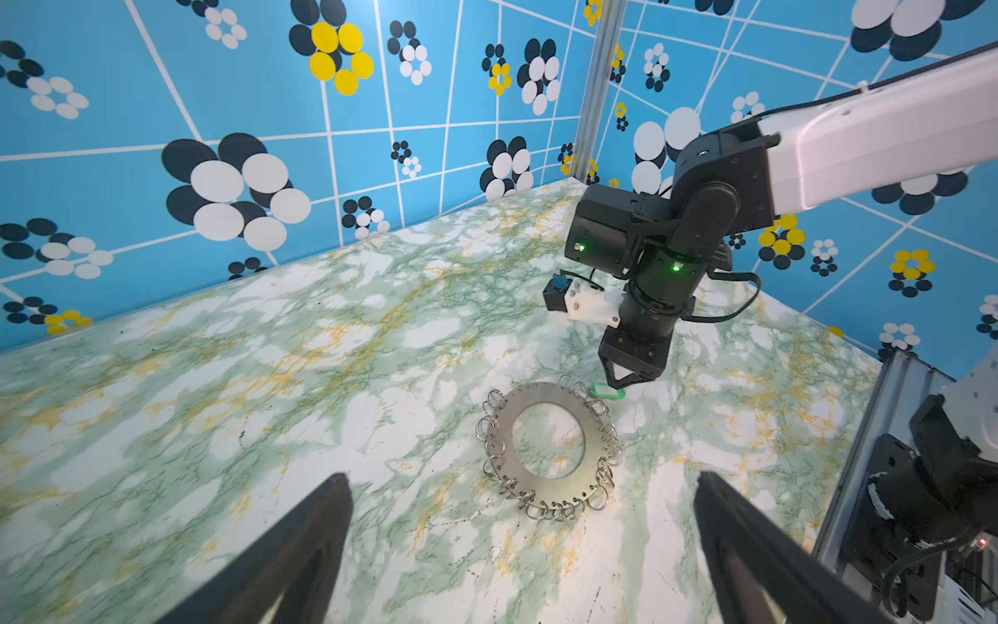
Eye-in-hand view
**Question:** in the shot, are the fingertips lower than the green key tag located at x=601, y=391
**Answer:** Yes

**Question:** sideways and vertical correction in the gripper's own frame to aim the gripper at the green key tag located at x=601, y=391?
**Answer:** 11.3 cm right and 22.6 cm down

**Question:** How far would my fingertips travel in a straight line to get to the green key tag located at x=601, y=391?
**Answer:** About 38.6 cm

